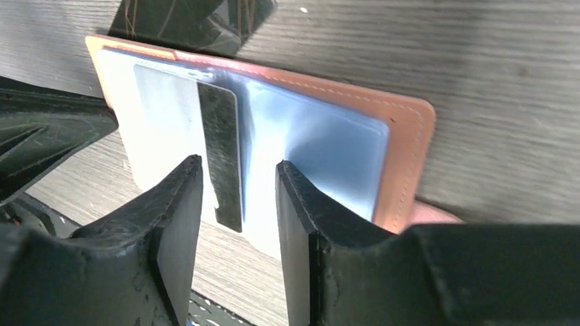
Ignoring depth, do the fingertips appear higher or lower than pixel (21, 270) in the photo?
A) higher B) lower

A)

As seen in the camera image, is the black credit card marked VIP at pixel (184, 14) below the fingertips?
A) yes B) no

B)

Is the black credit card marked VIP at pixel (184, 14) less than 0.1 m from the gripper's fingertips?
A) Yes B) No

A)

